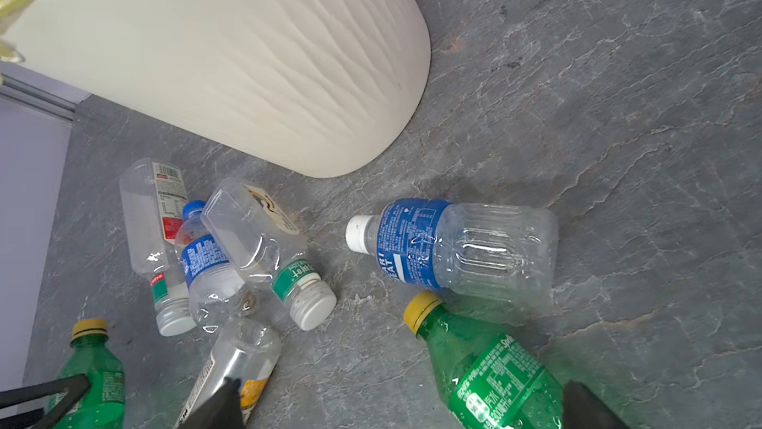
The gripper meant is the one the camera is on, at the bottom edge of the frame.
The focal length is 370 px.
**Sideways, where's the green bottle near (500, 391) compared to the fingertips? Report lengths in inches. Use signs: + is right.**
2.4

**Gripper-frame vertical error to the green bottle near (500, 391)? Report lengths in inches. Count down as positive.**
4.2

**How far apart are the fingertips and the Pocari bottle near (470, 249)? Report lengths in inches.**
6.2

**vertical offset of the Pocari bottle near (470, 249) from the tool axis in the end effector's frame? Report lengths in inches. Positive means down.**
2.1

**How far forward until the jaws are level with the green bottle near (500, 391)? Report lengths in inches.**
3.3

